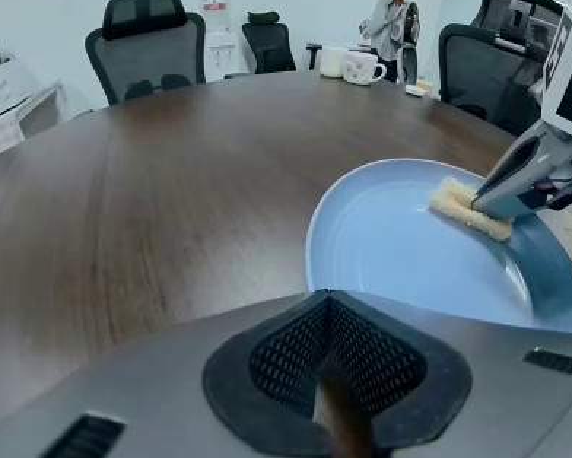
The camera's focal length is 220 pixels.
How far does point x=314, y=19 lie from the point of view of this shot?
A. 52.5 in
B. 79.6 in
B
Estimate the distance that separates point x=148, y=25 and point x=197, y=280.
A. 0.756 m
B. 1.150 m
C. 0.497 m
B
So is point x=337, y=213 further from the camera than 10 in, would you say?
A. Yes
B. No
B
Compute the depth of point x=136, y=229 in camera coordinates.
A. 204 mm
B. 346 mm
A
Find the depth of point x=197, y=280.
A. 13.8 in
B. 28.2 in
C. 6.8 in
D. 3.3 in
C
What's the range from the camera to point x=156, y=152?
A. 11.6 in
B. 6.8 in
A
